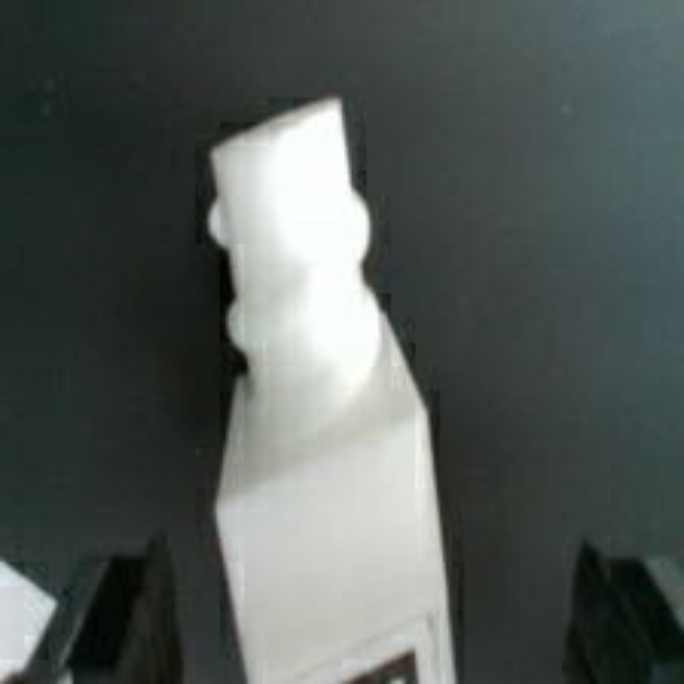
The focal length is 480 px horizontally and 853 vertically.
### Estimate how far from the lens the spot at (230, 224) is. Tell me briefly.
72mm from the camera.

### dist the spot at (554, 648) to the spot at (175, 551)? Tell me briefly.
Straight line: 88mm.

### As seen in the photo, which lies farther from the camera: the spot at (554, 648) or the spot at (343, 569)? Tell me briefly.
It's the spot at (554, 648).

